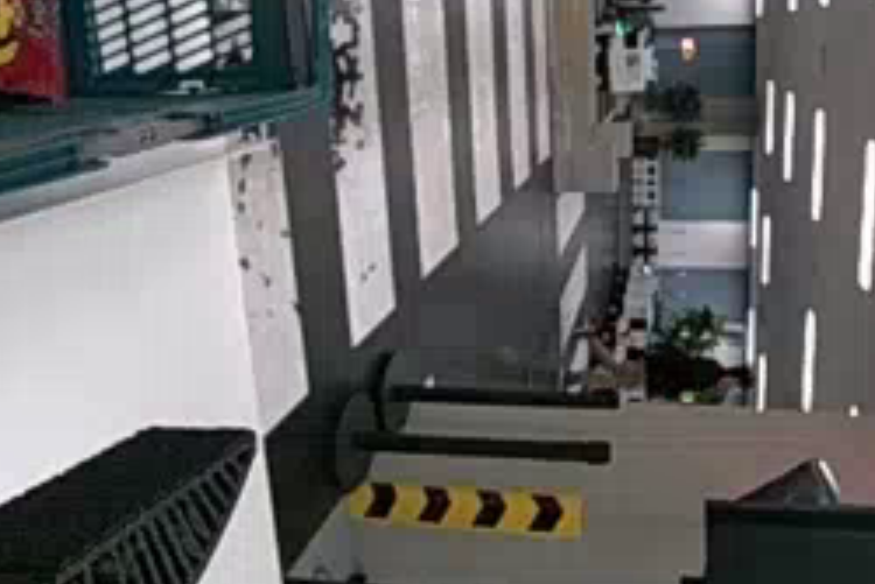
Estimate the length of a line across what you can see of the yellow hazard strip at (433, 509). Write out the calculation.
Actual size ~ 76.9 cm
Opposite edges: (351, 506), (581, 517)
Size in pixels = sqrt((581 - 351)**2 + (517 - 506)**2) = 230 px
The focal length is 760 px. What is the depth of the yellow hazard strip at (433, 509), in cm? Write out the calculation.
Distance from the camera = focal length * actual size / size in pixels = 760 * 76.9 / 230 = 254.1 cm
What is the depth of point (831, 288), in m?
7.491
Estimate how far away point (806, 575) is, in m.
1.601
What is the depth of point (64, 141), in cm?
25.8
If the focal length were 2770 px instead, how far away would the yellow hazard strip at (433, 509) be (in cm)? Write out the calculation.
Distance from the camera = focal length * actual size / size in pixels = 2770 * 76.9 / 230 = 926.1 cm
